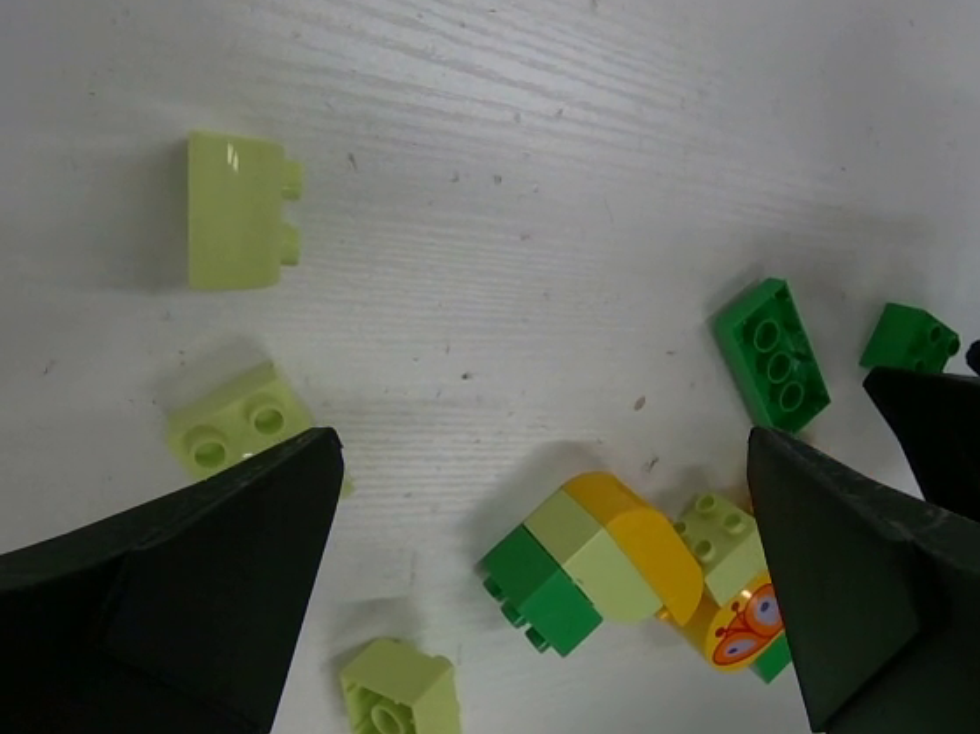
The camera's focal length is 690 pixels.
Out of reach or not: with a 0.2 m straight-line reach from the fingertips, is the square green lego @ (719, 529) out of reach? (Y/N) N
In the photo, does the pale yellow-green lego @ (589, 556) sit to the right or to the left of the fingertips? Right
